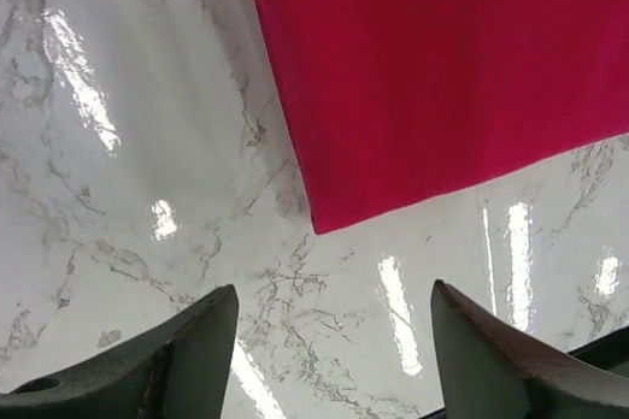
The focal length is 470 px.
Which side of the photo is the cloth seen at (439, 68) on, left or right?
right

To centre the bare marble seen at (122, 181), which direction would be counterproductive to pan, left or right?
right

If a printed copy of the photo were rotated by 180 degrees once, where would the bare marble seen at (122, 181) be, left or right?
right

